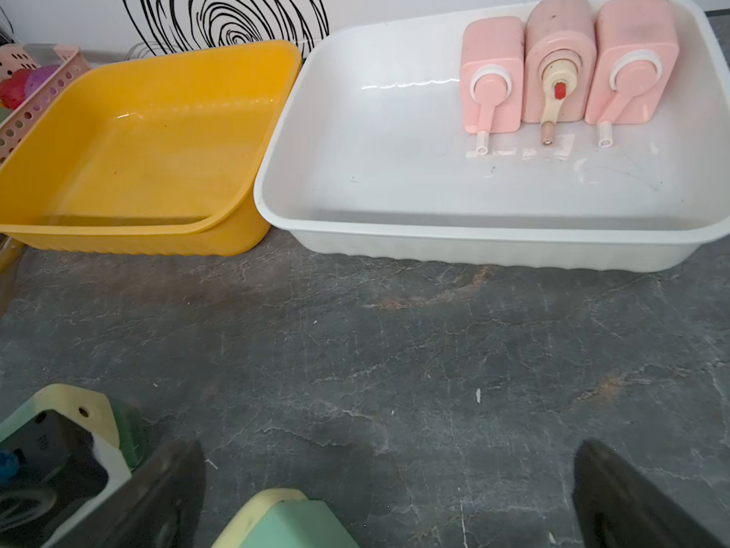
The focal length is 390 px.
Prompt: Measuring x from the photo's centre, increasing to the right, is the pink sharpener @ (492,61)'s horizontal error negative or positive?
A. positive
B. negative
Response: A

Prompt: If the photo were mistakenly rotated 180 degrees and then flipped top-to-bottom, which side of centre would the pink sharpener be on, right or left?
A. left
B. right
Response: A

